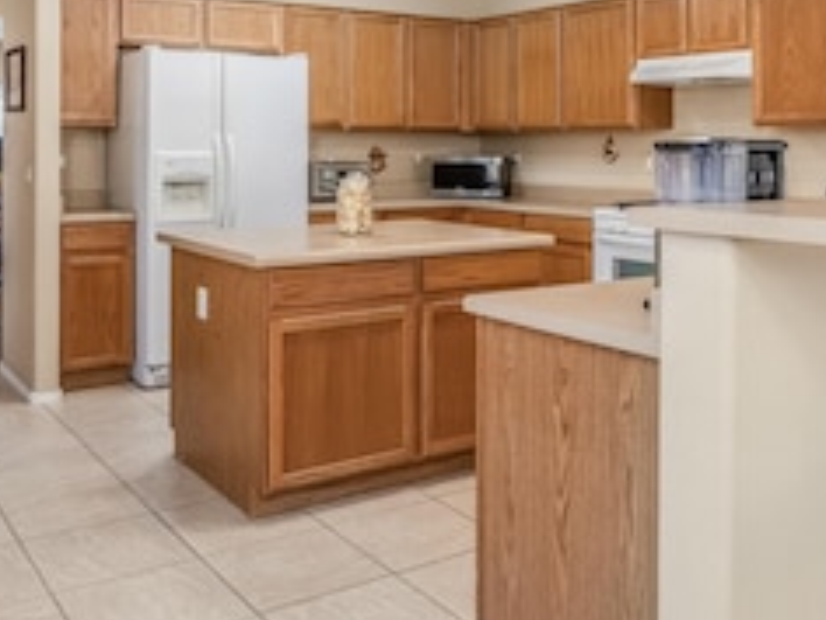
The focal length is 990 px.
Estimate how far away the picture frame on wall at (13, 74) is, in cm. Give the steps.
Opposite edges: (15, 44), (15, 113)
Real span ≈ 37.2 cm
Span in the image = 113 − 44 = 69 px
Distance = focal length × real span ÷ span in the image = 990 × 37.2 ÷ 69 = 533.7 cm
